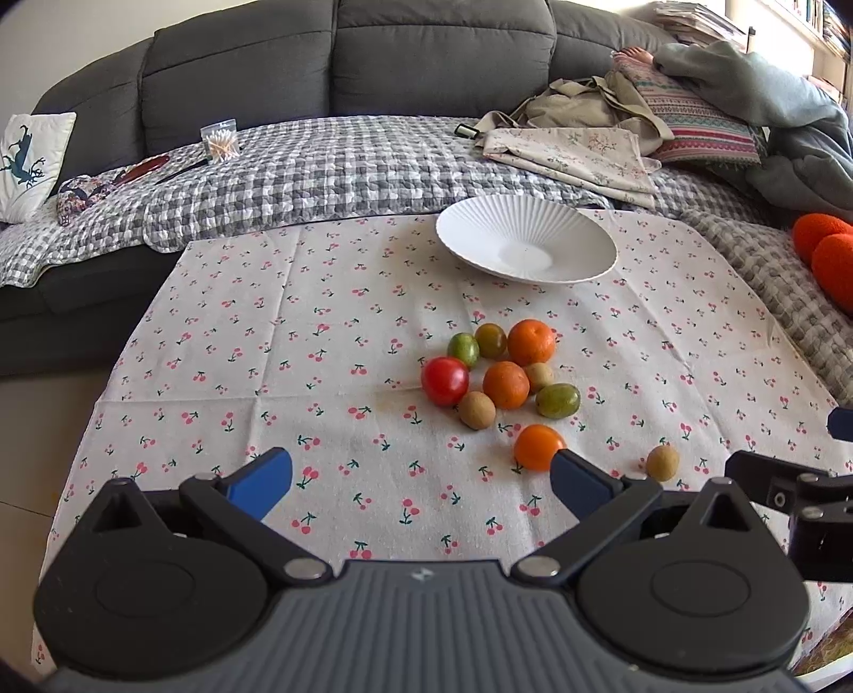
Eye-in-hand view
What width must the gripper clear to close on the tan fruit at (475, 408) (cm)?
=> Side to side, the width of the tan fruit at (475, 408) is about 2.9 centimetres.
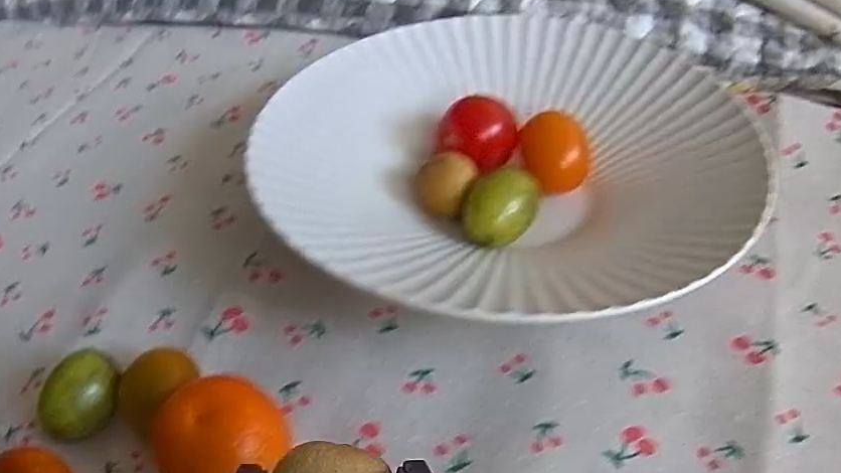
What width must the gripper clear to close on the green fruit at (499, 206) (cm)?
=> Side to side, the width of the green fruit at (499, 206) is about 2.7 centimetres.
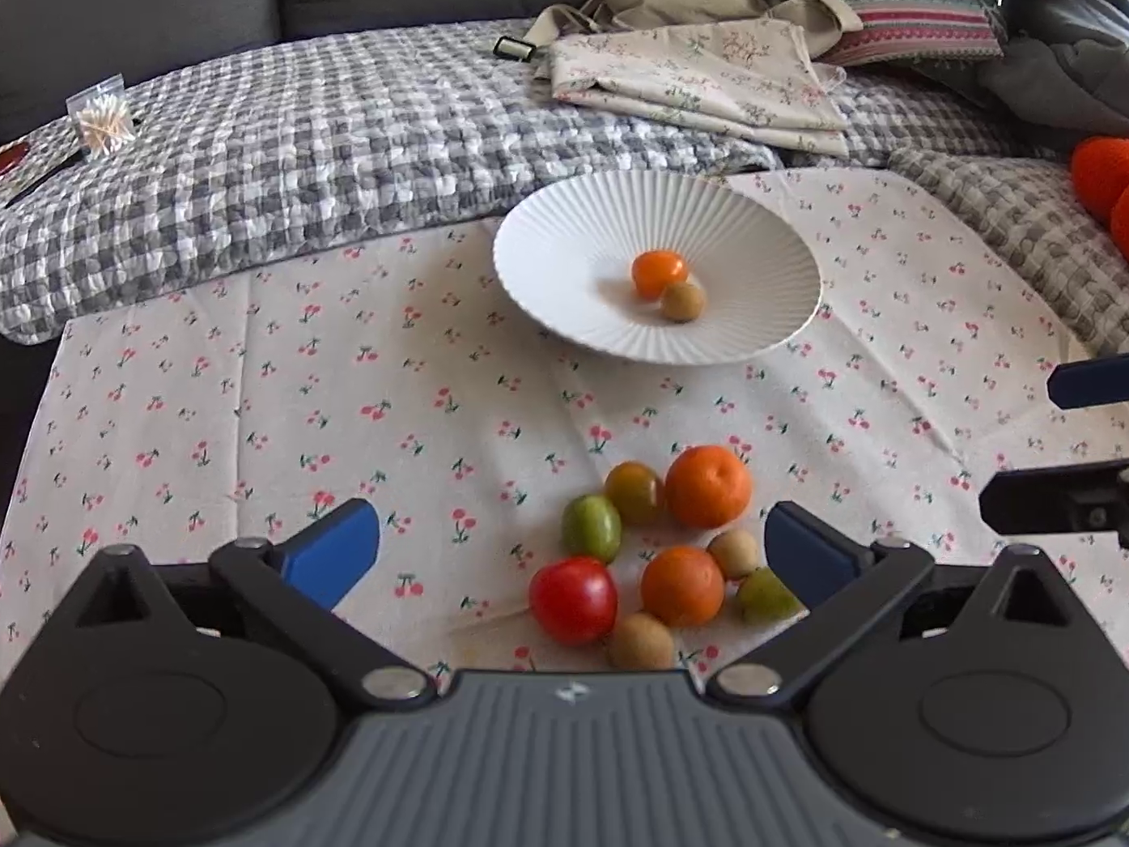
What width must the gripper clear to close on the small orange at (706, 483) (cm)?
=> Side to side, the width of the small orange at (706, 483) is about 4.1 centimetres.
